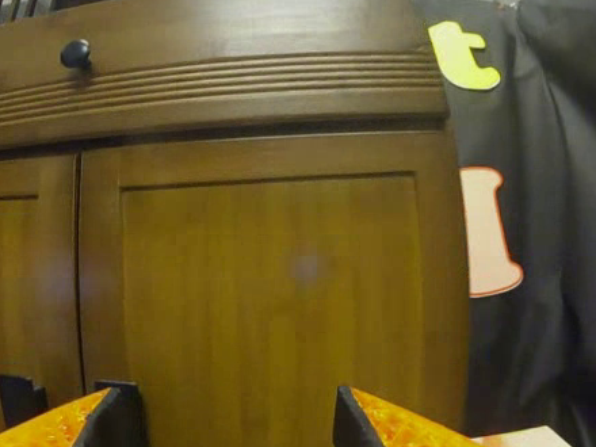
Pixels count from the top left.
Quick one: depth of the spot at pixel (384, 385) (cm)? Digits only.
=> 28.0
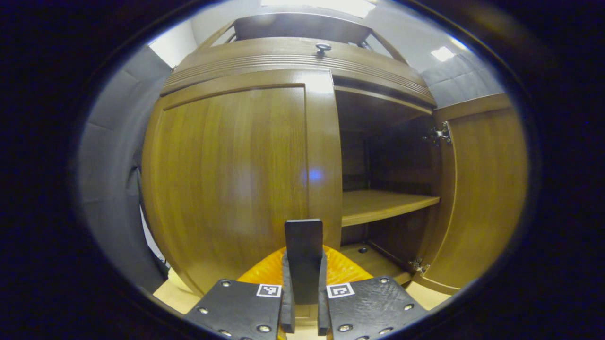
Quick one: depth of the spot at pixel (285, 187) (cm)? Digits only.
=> 16.2
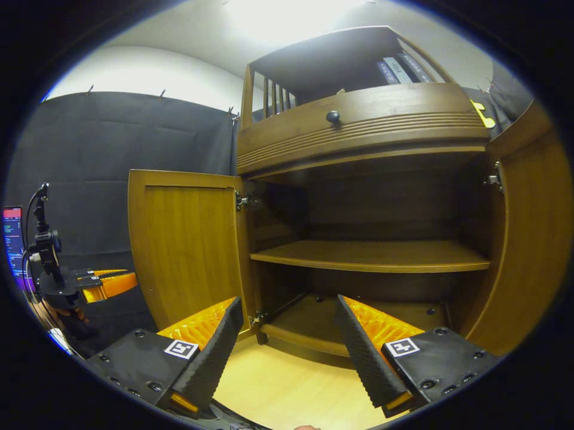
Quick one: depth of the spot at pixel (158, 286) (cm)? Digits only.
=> 31.7
